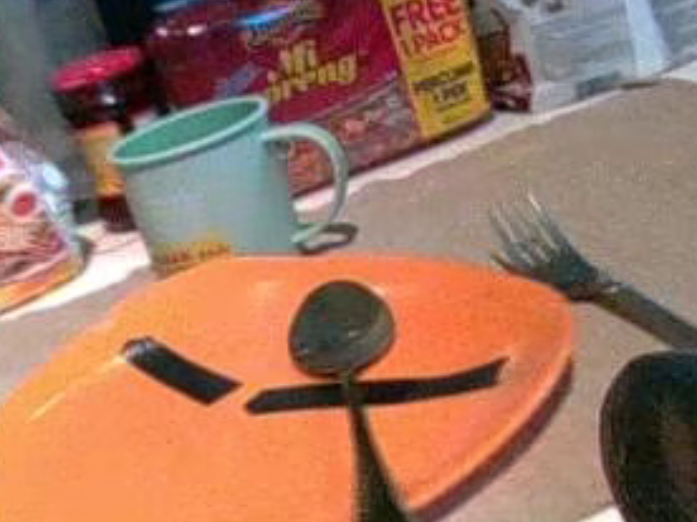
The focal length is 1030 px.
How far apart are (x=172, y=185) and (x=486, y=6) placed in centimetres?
24.5

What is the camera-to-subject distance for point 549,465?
308 millimetres

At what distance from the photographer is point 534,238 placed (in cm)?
46.1

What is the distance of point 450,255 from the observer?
47.0 centimetres

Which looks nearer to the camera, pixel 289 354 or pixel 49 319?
pixel 289 354

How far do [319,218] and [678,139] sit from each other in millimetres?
184

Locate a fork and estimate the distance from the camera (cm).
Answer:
(574,271), 41.9 cm

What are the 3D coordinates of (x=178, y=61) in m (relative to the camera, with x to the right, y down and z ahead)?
(-0.098, -0.114, 0.585)

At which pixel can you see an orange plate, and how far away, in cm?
[258, 437], 37.2 cm

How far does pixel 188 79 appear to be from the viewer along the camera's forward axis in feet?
1.93

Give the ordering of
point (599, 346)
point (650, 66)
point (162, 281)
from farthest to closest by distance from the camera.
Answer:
point (650, 66) > point (162, 281) > point (599, 346)

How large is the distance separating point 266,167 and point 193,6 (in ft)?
0.50

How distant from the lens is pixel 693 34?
629mm

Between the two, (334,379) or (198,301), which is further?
(198,301)

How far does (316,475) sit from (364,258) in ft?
0.48

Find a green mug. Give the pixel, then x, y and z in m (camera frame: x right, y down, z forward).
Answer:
(213, 182), at (-0.063, -0.036, 0.474)

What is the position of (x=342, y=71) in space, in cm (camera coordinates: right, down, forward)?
(-0.5, -10.9, 60.0)

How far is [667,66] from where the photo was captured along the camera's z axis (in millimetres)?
630

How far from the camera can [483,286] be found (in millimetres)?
402

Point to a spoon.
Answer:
(357,409)

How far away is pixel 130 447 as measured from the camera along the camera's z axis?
1.262ft
